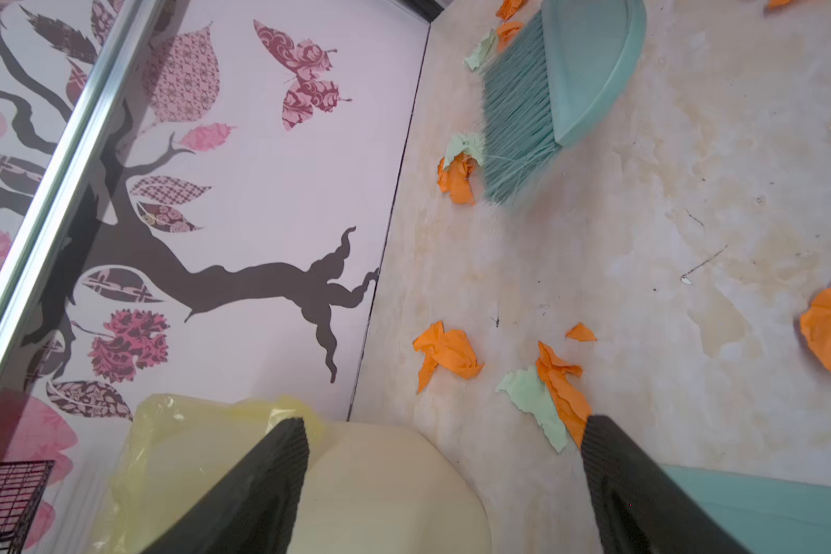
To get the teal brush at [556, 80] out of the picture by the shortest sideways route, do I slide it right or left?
right
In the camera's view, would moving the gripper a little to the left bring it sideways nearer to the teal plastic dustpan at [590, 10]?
no
